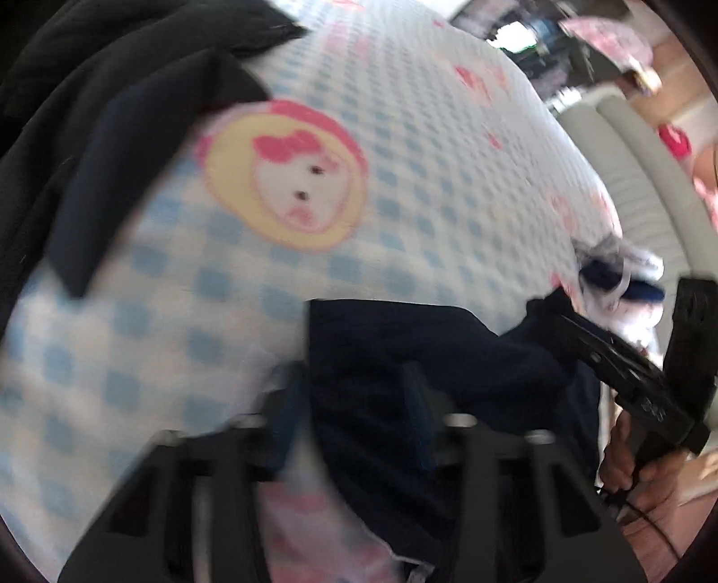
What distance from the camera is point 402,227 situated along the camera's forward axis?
17.3 cm

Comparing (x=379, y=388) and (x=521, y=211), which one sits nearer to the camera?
(x=379, y=388)

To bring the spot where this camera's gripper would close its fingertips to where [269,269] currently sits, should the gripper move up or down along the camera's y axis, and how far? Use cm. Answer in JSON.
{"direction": "up", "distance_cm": 4.7}

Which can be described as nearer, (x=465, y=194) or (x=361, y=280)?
(x=361, y=280)

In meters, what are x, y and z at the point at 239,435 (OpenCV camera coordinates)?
(-0.033, 0.040, 0.068)

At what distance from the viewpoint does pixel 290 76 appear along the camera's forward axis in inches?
6.99

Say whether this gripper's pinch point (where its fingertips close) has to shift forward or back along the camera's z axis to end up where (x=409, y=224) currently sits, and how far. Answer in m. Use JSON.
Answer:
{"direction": "forward", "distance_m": 0.047}

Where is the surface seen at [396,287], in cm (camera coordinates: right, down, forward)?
(2.4, -0.5, 15.1)

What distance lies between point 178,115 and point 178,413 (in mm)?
126

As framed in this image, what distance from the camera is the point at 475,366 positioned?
0.14 meters

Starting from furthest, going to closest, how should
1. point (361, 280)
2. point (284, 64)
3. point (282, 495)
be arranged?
1. point (284, 64)
2. point (361, 280)
3. point (282, 495)

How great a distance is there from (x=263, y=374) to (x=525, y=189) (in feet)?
1.28

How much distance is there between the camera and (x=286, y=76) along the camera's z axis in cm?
17.5

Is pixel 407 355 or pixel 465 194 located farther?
pixel 465 194

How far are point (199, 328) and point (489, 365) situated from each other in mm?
146

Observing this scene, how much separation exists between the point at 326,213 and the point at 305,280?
44mm

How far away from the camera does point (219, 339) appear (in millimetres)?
98

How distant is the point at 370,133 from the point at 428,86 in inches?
8.84

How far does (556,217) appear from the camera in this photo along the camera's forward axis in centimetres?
38.1

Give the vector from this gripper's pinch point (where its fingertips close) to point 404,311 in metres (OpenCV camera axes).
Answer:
(0.026, -0.027, 0.008)

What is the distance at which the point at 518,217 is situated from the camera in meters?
0.27

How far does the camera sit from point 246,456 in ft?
0.20

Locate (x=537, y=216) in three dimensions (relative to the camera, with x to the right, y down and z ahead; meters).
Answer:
(0.256, -0.111, 0.308)

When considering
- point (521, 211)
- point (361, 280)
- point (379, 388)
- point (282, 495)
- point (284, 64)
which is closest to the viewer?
point (282, 495)

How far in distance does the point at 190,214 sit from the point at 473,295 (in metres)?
0.18

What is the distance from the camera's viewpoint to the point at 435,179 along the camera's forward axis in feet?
0.69

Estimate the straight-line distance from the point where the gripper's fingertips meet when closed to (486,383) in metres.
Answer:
0.08
